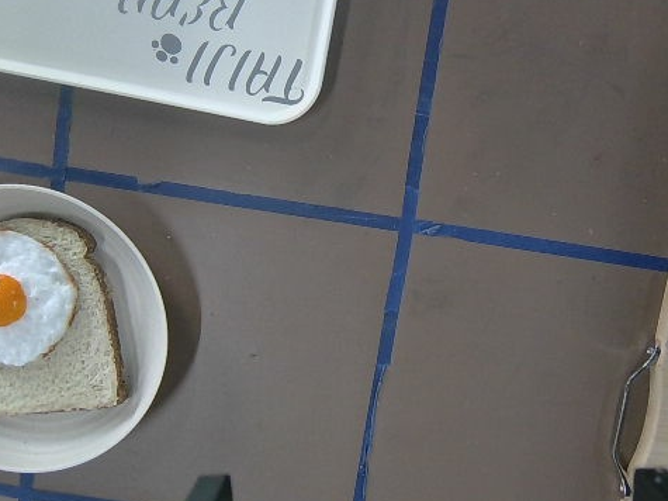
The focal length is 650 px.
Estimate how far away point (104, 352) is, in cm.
44.9
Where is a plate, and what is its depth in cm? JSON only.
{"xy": [31, 444], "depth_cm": 46.2}
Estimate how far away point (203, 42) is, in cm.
44.4
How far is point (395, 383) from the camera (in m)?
0.471
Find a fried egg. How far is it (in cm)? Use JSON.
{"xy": [6, 293], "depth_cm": 43.4}
